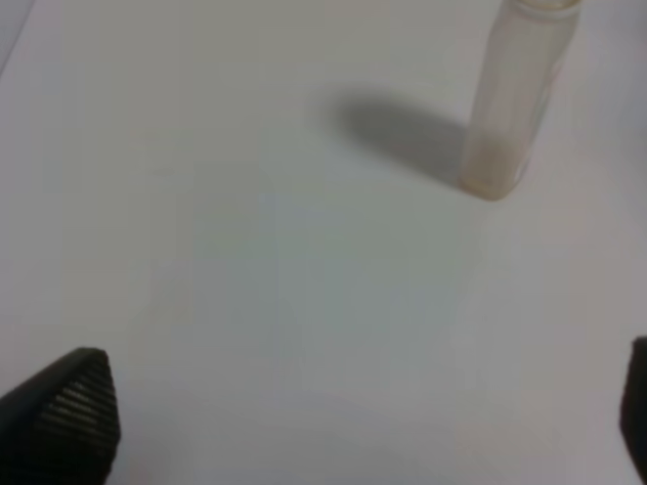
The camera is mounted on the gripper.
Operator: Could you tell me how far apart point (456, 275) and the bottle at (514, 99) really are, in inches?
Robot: Roughly 4 inches
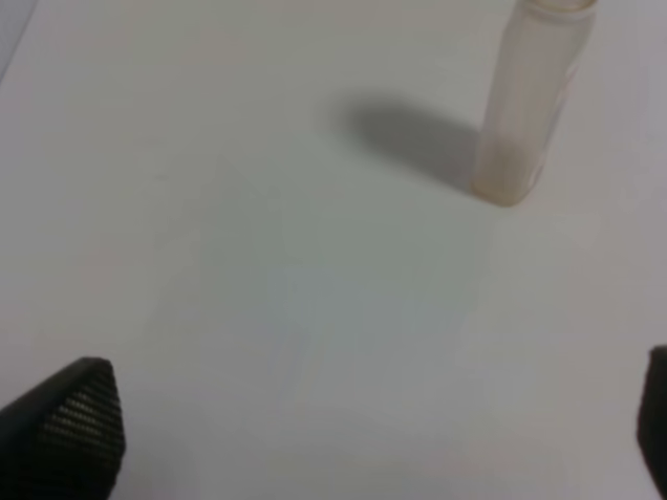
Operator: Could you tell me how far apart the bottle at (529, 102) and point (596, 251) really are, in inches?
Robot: Roughly 4 inches
